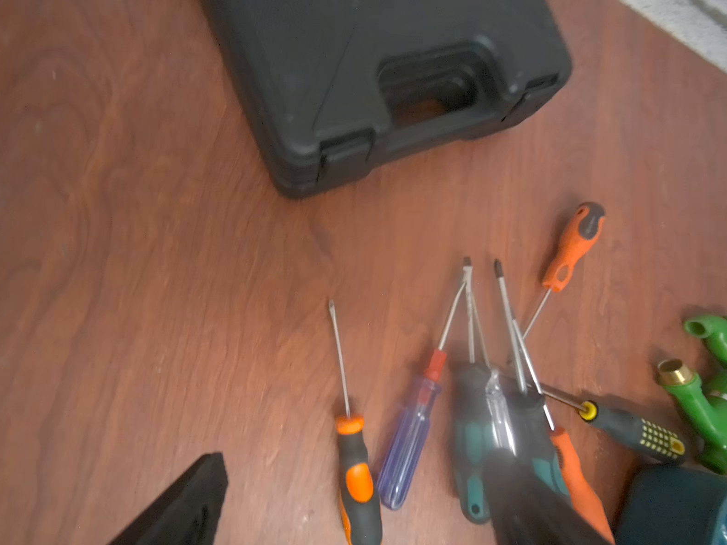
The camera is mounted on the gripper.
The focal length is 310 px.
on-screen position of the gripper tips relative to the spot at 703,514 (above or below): above
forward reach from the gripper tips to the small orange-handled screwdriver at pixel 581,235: 196 millimeters
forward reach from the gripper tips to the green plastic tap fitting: 145 millimeters
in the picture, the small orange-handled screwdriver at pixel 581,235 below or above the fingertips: above
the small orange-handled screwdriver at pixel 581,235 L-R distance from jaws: 195 millimeters to the right
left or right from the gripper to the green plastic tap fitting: right
